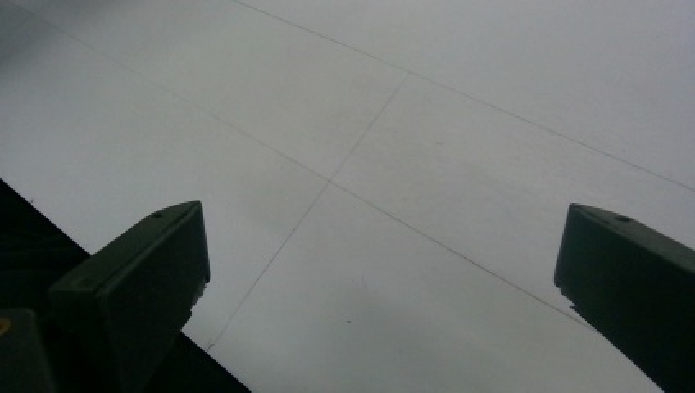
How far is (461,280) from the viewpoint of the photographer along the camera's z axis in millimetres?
177

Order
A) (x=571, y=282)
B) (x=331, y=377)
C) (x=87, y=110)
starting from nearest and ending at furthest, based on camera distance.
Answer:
(x=571, y=282), (x=331, y=377), (x=87, y=110)

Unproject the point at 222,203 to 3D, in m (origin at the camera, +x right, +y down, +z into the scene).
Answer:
(-0.073, 0.005, 0.208)

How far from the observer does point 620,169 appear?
7.54 inches

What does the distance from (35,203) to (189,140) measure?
102mm

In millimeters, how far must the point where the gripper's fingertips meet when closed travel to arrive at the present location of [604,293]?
61

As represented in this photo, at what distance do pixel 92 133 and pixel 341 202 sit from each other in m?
0.178

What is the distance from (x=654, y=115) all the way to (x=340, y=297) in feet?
0.675

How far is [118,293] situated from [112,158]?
0.680ft

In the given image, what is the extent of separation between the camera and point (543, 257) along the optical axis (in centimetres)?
17.7

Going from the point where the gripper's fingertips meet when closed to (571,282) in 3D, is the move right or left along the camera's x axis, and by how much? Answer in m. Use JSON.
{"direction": "right", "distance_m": 0.045}

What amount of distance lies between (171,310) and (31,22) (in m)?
0.349

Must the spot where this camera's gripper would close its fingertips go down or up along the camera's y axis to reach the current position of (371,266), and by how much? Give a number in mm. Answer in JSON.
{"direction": "down", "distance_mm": 30}

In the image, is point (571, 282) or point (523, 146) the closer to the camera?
point (571, 282)

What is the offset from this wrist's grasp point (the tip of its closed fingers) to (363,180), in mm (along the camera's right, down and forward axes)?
(0, -15, 92)

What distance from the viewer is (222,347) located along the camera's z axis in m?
0.176

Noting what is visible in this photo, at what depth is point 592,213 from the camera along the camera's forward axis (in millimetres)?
80

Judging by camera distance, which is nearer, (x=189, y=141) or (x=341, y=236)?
(x=341, y=236)

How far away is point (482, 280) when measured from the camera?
0.577ft

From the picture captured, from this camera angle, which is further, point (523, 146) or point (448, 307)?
point (523, 146)

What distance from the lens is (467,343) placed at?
0.544 ft

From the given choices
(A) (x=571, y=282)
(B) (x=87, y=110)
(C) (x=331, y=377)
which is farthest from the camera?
(B) (x=87, y=110)

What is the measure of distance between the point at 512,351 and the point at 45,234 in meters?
0.265

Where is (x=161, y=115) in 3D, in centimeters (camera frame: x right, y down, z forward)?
(-12.5, -5.4, 23.8)

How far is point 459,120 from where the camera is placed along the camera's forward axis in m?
0.214

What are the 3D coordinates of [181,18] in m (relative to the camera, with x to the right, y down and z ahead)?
(-0.129, -0.138, 0.276)

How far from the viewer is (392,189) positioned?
201 mm
